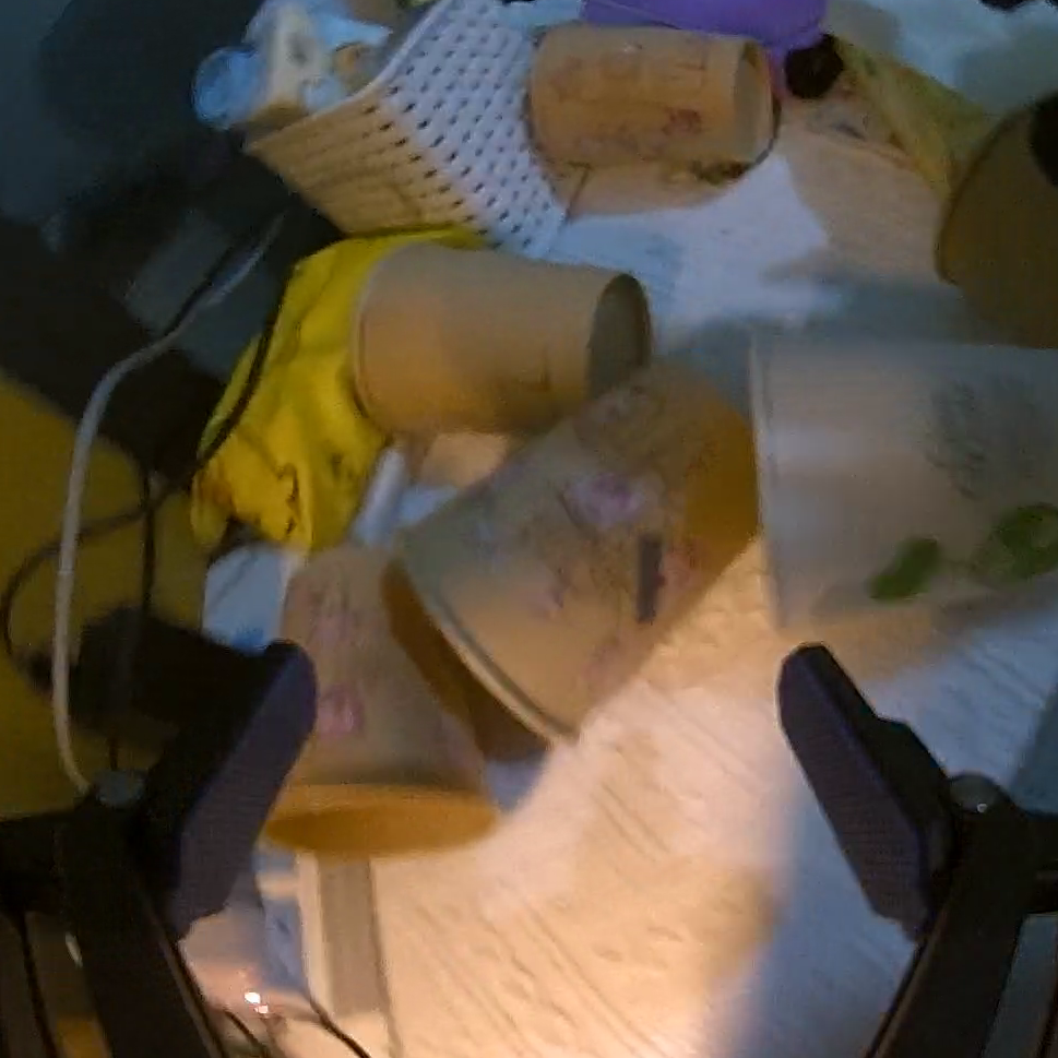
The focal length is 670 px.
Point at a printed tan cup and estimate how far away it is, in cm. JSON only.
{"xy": [581, 538], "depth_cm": 15.2}
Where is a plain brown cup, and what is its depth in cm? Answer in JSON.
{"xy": [492, 340], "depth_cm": 20.3}
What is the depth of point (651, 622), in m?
0.16
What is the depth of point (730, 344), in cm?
22.6
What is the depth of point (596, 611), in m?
0.15
